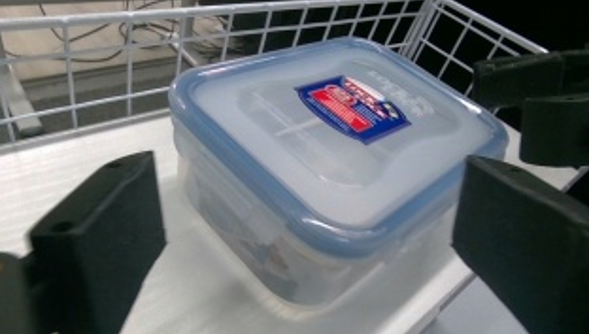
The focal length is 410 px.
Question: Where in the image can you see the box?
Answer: [335, 161]

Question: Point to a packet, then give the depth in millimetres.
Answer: No packet in view.

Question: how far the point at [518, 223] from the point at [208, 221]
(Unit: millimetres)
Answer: 109 millimeters.

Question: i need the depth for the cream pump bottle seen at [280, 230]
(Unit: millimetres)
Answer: Not in the image.

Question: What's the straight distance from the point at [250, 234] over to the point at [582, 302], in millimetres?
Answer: 92 millimeters.

